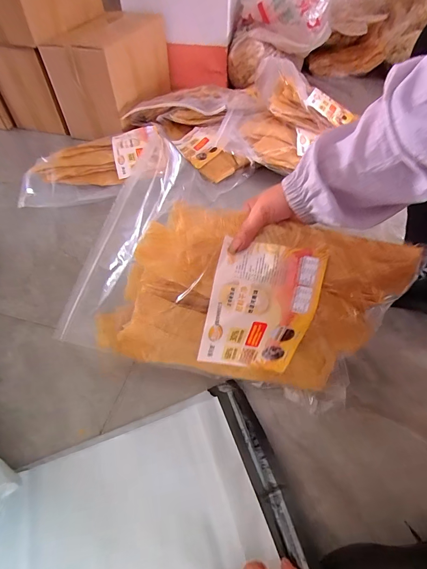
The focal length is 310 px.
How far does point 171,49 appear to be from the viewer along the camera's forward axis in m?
1.160

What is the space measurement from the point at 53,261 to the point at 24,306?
0.406 feet

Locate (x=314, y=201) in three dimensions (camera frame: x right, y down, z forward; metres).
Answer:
(0.120, -0.099, 0.366)

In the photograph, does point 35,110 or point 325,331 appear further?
point 35,110

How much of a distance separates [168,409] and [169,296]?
0.627 ft

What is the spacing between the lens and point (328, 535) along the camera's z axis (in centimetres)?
40.0

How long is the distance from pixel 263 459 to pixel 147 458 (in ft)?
0.545

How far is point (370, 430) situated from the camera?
479 mm

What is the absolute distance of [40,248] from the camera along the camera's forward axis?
748mm

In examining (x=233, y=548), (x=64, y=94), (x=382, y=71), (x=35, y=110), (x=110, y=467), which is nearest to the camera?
(x=233, y=548)

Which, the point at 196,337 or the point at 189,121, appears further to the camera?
the point at 189,121

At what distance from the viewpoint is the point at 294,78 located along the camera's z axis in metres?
0.858

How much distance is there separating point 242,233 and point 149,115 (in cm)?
79.7

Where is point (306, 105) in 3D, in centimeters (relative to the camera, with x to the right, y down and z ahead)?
(25.7, -49.5, 85.9)

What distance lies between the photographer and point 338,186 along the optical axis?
0.358 metres

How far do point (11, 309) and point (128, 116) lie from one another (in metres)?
0.681

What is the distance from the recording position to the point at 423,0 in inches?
46.87

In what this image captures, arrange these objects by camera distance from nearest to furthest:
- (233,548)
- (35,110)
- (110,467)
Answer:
(233,548) → (110,467) → (35,110)

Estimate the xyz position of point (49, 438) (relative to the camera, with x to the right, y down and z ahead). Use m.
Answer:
(-0.252, 0.236, 0.476)

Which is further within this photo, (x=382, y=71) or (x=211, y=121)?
(x=382, y=71)

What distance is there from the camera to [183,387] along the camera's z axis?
52.2 cm

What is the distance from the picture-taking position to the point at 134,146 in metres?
0.917

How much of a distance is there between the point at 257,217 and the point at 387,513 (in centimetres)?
42.5
